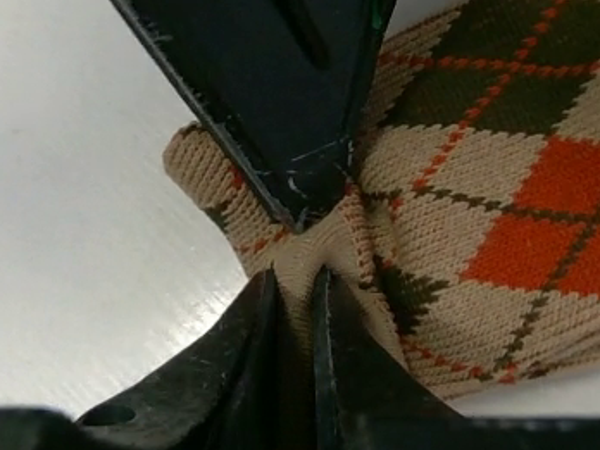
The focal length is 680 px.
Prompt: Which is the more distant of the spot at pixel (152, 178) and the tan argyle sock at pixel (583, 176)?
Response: spot at pixel (152, 178)

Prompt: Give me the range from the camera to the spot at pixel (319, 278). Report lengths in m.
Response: 0.139

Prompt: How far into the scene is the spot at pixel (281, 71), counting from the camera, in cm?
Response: 11.7

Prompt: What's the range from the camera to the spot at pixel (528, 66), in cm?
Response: 13.7

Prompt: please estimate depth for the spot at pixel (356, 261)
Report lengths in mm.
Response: 137

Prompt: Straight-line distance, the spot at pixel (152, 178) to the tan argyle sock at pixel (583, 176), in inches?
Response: 4.3

